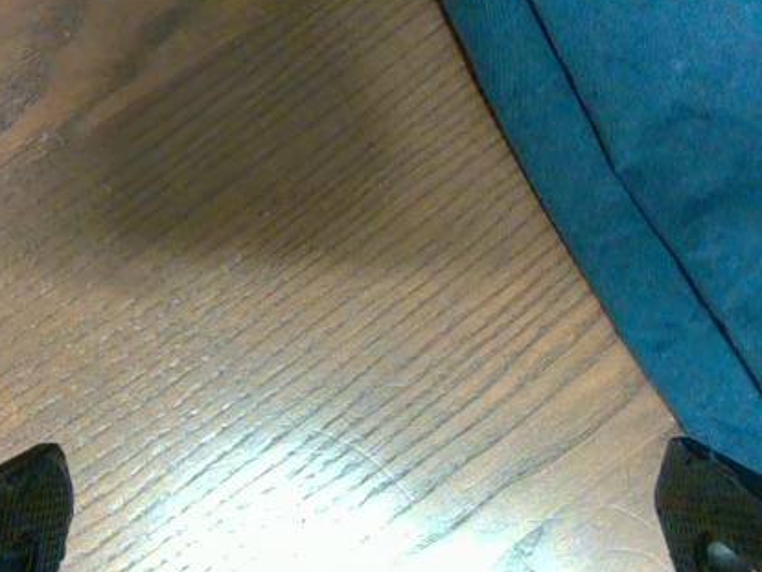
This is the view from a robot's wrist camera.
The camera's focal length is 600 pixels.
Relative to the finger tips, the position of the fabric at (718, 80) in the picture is higher.
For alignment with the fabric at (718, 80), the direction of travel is right.
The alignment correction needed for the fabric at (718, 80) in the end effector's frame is 4.3 inches to the right and 2.0 inches up.
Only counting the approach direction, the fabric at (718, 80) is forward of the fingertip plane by 4.7 inches.
